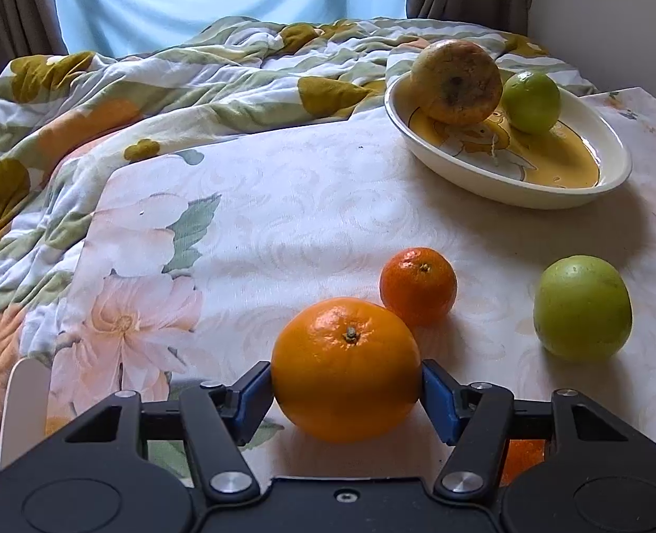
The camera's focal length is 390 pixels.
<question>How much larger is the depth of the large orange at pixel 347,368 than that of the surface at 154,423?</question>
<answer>Approx. 0.030 metres.</answer>
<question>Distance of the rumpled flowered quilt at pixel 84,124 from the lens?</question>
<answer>Approx. 0.643 metres.</answer>
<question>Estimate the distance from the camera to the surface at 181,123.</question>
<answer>Approx. 0.620 metres.</answer>
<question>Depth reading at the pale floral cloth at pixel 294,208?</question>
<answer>Approx. 0.245 metres.</answer>
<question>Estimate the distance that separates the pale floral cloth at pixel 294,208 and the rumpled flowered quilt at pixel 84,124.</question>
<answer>Approx. 0.667 metres.</answer>
